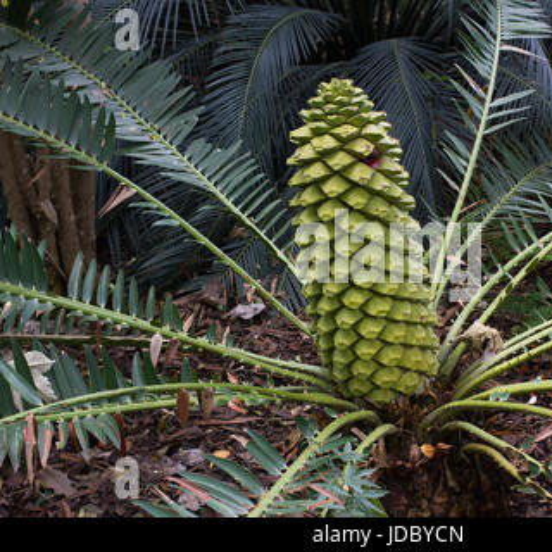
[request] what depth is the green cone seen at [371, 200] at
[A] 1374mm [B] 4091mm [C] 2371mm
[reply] A
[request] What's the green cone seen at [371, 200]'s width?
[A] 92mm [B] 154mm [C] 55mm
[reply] B
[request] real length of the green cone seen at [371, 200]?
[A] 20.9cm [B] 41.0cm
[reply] B
